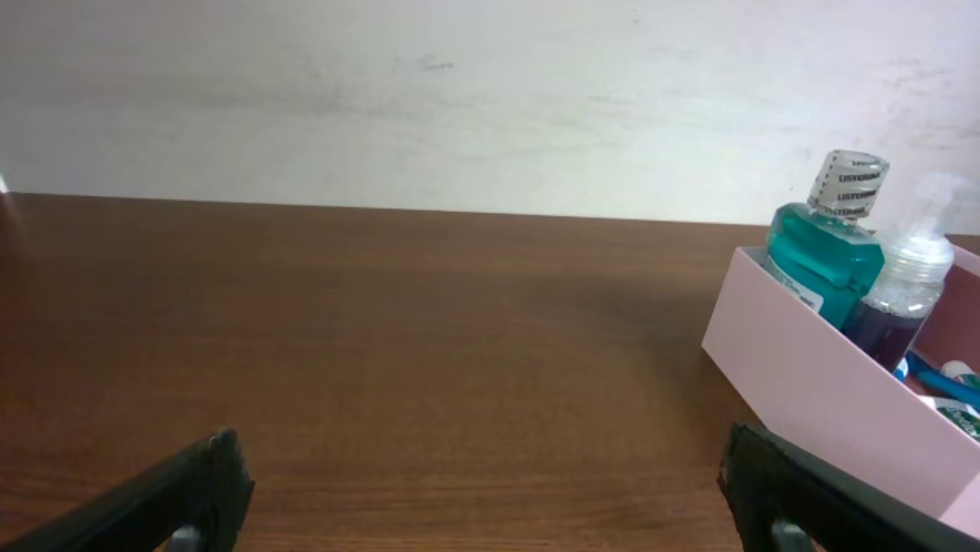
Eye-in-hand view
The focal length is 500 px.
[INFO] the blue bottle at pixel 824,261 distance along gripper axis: 8.0in.
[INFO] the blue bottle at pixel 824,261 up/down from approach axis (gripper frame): 2.0in down.
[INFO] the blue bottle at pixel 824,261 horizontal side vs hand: Right.
